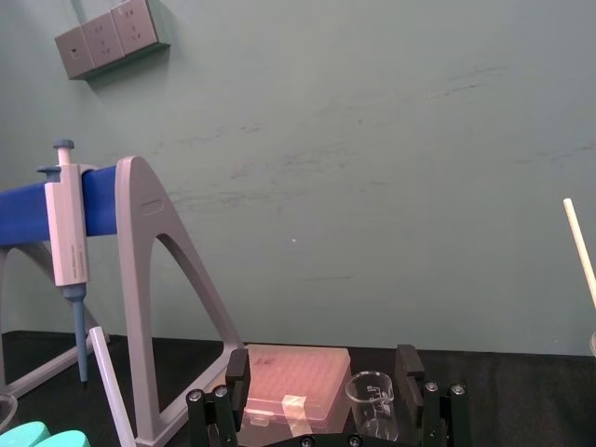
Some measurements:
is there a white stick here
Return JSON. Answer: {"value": true}
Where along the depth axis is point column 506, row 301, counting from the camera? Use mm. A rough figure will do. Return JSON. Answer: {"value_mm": 636}
